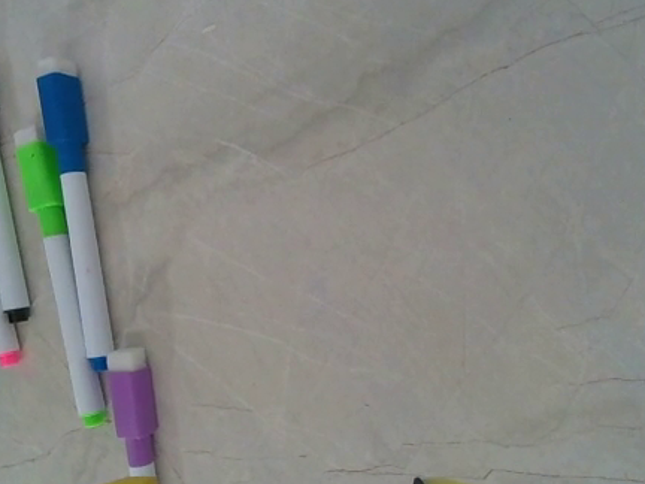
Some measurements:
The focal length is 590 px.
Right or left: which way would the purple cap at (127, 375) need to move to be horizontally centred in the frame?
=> right
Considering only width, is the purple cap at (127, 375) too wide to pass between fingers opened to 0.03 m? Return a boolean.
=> false
